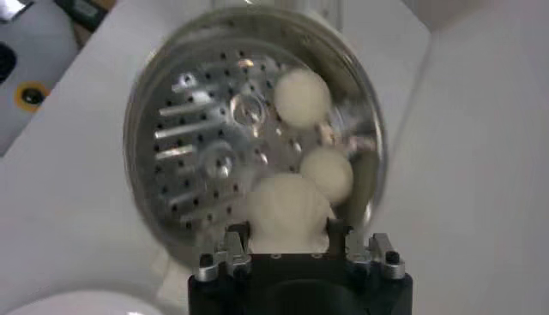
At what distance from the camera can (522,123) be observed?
460 millimetres

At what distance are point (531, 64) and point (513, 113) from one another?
102mm

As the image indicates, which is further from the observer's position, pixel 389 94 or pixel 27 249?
pixel 389 94

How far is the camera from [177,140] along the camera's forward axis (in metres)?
0.32

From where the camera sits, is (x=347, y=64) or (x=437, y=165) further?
(x=437, y=165)

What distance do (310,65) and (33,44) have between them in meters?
0.84

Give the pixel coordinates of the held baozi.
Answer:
[287,214]

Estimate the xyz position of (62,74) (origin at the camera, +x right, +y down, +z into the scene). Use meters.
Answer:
(-0.624, -0.259, 0.813)

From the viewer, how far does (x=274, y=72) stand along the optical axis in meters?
0.38

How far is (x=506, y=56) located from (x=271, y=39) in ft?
1.64

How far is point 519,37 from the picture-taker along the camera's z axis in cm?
54.6

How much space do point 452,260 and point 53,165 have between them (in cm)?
63.6

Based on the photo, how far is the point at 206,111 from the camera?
13.26 inches

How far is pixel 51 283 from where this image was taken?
38.1 cm

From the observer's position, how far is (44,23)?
2.582ft

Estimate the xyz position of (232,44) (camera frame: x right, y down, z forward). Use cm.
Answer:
(-5.4, -14.5, 34.3)

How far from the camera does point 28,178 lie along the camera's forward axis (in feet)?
1.24

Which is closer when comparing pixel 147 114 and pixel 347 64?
pixel 147 114
